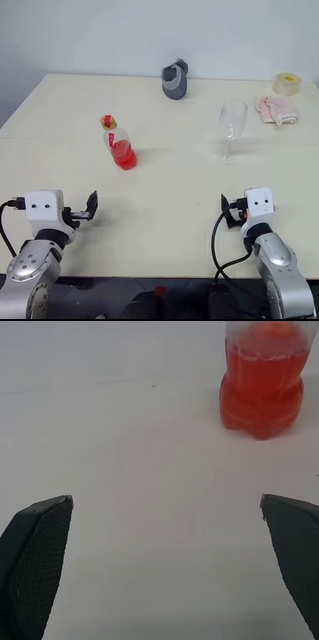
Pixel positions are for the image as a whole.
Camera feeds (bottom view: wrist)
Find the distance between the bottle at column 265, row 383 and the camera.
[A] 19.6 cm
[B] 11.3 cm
A

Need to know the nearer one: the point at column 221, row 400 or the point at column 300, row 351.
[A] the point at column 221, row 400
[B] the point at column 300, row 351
B

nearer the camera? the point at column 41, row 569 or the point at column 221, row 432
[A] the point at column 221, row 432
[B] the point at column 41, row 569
B

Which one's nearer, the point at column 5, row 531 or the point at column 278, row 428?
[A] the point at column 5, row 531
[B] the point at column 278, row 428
A

